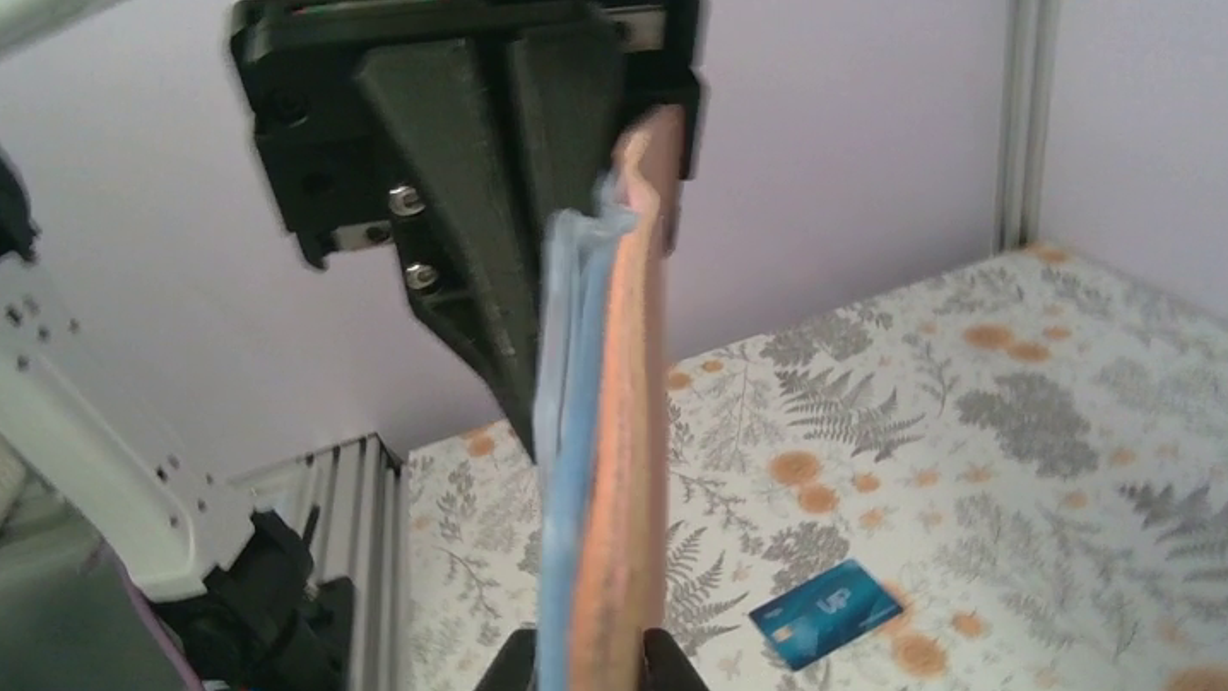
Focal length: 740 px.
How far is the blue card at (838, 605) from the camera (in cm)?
49.5
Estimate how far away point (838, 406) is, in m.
0.64
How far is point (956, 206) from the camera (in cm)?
77.6
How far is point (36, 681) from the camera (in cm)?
61.0
